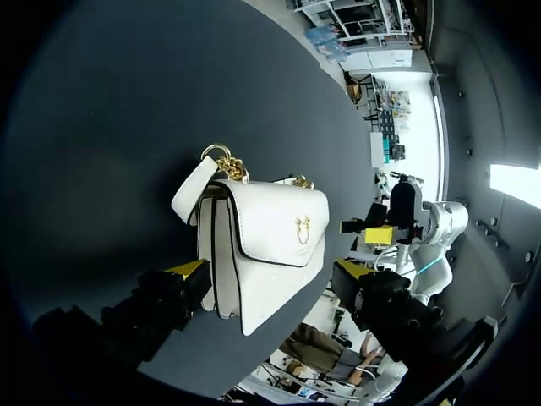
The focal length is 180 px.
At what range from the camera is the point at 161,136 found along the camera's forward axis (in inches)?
4.97

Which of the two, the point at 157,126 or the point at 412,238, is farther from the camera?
the point at 412,238

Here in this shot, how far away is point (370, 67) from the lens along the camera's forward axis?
9.906 ft

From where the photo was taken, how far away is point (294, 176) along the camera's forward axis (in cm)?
29.5

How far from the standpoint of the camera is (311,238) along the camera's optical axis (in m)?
0.23

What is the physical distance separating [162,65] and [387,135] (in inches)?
203.14

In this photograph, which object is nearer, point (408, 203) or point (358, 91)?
point (408, 203)

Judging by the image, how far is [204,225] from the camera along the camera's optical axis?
0.14 meters

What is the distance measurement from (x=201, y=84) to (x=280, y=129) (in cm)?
14.2

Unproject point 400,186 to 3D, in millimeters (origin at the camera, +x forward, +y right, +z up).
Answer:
(283, 254, 29)

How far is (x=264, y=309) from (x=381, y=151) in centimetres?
163.7

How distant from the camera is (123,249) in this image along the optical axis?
104 millimetres

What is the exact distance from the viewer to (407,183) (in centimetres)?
26.9

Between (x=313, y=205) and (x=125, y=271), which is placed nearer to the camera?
(x=125, y=271)

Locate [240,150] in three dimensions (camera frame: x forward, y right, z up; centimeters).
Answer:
(20.1, -3.5, 6.0)

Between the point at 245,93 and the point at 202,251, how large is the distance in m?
0.19

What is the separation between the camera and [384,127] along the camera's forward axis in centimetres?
380.9

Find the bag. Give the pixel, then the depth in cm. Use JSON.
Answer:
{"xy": [266, 246], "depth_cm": 15.5}
